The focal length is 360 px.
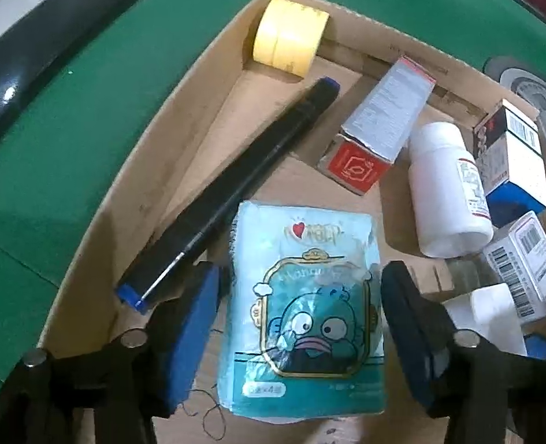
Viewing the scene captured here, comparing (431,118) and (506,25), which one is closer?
(431,118)

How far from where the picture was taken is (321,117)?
0.583 ft

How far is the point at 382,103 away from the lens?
0.16 m

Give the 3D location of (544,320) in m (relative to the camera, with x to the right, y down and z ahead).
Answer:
(0.141, 0.057, 0.143)

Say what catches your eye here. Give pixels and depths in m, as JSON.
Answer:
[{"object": "yellow tape roll", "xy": [289, 36], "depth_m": 0.161}, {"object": "green table", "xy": [76, 89], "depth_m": 0.154}, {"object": "white bottle", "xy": [449, 192], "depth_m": 0.142}, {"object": "long black tube", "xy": [233, 186], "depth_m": 0.137}, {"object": "shallow cardboard box", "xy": [158, 158], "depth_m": 0.122}, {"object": "teal cartoon tissue pack", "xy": [305, 308], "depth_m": 0.111}]

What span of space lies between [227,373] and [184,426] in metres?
0.03

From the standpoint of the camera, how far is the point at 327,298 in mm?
113

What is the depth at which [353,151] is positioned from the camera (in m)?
0.14

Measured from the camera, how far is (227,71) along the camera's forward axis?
158mm

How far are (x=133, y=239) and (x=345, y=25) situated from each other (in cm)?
16.3

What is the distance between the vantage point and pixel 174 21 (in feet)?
0.62

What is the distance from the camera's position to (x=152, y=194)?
0.12 metres

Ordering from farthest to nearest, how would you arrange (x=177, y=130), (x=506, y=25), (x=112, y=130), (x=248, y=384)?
(x=506, y=25), (x=112, y=130), (x=177, y=130), (x=248, y=384)

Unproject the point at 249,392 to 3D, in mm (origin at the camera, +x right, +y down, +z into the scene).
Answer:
(-7, 52, 100)

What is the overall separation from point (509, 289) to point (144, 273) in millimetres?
154

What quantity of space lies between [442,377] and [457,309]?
0.222 feet

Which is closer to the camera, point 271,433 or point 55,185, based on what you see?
point 271,433

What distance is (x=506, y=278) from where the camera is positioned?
0.14 meters
